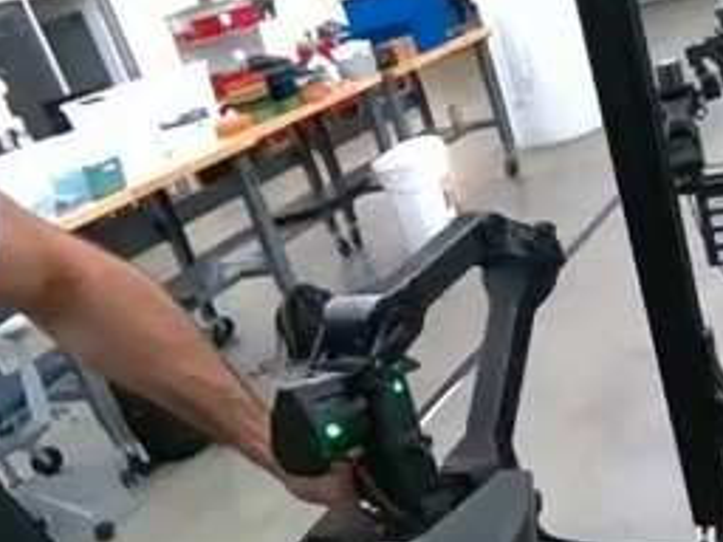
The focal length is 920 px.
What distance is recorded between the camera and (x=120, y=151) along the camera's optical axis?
4105 millimetres

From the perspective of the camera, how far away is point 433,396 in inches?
141.46

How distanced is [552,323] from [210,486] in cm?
154.6

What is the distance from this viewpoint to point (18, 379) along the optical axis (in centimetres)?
343.2

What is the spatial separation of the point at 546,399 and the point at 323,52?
2.648 metres

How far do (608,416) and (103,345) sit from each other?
8.073 feet

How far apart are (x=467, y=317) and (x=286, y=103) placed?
146.5 cm

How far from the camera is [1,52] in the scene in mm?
5569

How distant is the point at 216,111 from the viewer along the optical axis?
15.045 ft

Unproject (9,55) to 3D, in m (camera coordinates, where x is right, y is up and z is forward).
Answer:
(-1.854, 1.152, 5.599)

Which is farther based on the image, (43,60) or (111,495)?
(43,60)

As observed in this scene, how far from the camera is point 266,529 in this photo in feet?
10.110

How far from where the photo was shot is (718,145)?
7.302 ft

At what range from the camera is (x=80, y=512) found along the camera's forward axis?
3478mm

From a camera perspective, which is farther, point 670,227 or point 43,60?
point 43,60

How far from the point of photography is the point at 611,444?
2.835 metres

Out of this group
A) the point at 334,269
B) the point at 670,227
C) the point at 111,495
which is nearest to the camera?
the point at 670,227

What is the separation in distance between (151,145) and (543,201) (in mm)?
2258

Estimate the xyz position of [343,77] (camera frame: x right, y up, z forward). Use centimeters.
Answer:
(-6.9, 103.3, 518.9)

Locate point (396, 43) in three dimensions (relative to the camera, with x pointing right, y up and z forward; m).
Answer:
(0.234, 1.320, 5.580)

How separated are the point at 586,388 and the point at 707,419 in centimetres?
260.7

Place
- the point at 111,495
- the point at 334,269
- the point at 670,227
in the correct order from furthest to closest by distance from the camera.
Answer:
the point at 334,269, the point at 111,495, the point at 670,227
